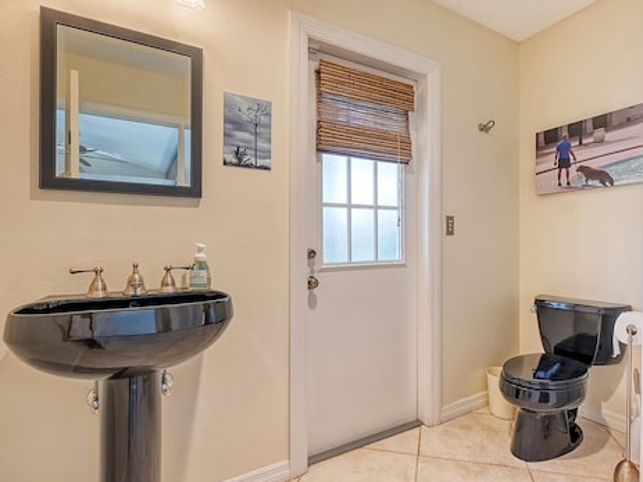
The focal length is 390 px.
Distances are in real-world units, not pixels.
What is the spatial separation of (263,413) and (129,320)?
902 millimetres

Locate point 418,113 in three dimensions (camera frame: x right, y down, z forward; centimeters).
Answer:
(56, -73, 219)

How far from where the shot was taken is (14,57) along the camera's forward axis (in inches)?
50.2

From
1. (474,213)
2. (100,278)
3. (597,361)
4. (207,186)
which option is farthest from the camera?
(474,213)

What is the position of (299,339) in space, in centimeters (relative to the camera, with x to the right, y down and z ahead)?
(-9, 44, 175)

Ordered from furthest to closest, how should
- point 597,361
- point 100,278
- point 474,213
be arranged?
point 474,213 > point 597,361 > point 100,278

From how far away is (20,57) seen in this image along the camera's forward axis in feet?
4.20

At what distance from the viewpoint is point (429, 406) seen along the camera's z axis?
7.11ft

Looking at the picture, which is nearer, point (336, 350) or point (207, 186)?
point (207, 186)

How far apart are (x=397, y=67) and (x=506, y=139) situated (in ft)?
3.07

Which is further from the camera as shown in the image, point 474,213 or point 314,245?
point 474,213

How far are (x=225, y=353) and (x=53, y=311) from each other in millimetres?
607

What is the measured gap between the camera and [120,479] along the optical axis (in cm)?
120

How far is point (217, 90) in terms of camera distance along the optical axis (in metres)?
1.57

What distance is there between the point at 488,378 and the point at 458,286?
629mm

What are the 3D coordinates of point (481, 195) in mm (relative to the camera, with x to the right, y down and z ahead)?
(1000, -286, 2353)

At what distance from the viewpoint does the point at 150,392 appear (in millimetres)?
1232

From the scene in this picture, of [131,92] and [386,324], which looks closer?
[131,92]

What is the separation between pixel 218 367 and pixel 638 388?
1.90m

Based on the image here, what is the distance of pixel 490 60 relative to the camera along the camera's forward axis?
2.39 metres

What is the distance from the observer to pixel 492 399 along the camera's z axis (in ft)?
7.53

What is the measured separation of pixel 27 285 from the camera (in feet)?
4.26

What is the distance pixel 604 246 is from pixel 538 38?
140 centimetres
